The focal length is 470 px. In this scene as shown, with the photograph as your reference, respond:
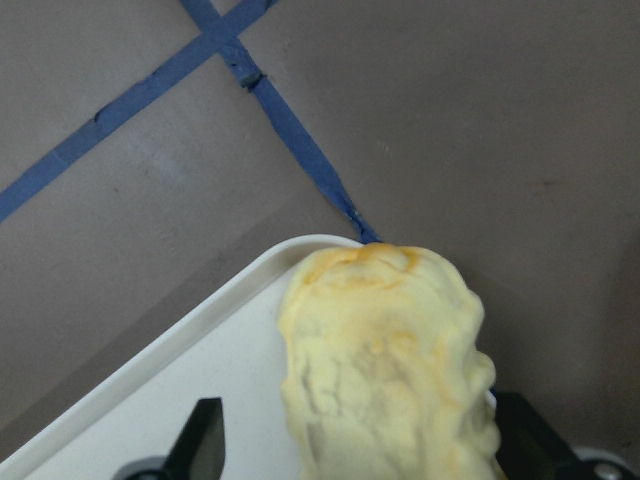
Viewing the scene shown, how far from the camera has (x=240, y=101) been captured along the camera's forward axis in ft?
0.61

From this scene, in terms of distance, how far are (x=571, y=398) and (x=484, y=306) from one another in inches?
1.83

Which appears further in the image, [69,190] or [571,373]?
[69,190]

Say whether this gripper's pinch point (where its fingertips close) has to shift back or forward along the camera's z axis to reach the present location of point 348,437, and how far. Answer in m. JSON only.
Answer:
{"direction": "back", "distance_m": 0.027}

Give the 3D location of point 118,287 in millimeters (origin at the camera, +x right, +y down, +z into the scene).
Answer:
(-84, 20, 192)

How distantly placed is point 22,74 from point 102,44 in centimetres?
3.8

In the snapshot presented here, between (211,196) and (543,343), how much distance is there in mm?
140

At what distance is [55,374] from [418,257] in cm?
15.9

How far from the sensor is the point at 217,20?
188 millimetres

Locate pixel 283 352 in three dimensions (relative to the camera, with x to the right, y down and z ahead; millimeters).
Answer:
(-15, 44, 181)

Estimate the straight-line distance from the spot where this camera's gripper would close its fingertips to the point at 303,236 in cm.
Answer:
6.6

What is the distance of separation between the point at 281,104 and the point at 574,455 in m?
0.15

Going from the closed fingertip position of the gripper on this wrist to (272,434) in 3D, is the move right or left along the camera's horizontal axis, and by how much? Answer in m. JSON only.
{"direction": "left", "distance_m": 0.031}

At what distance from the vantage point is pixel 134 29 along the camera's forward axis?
0.19 metres

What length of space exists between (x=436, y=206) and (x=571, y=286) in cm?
5.8

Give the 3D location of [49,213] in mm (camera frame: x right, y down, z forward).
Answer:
(-114, -11, 195)

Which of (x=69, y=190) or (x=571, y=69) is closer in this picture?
(x=571, y=69)

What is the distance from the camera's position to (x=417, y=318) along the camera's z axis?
0.434 ft

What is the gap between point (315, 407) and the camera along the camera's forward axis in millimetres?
137

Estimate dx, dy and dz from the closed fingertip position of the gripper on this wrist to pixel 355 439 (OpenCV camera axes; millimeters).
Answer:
(-2, -1, -28)

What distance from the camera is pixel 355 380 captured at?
13.3cm

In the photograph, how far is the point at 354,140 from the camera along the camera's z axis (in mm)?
182

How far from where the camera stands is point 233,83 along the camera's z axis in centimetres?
18.7

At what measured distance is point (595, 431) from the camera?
17.2 cm
